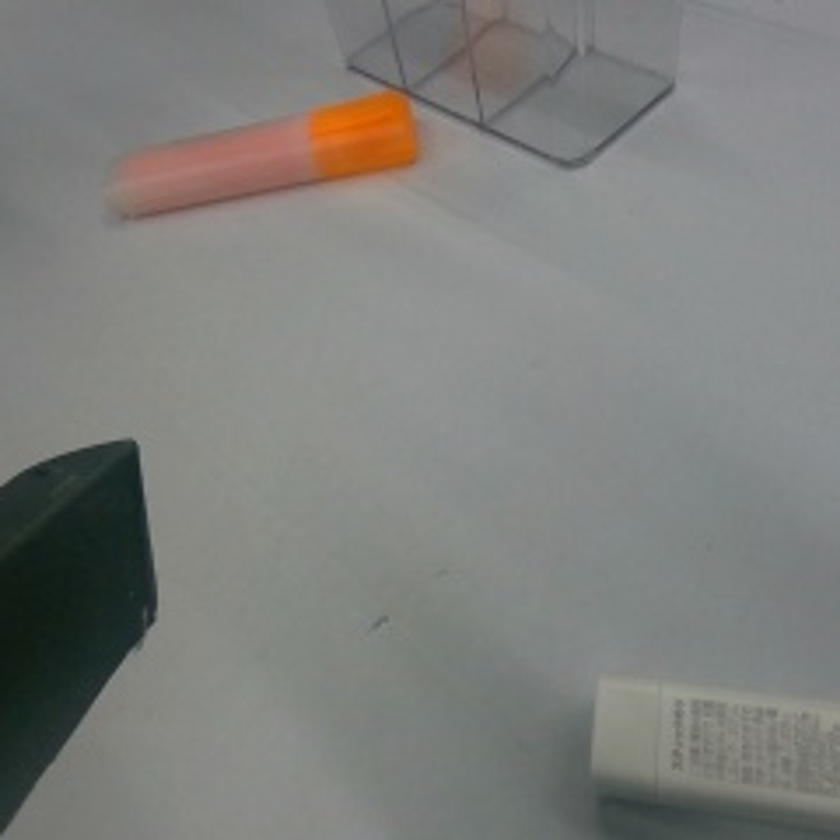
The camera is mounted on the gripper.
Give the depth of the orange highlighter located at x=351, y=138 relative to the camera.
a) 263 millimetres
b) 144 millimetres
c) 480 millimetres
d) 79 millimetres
a
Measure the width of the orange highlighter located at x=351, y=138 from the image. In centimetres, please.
2.1 centimetres
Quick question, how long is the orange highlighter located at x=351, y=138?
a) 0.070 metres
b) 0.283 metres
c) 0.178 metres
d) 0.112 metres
d
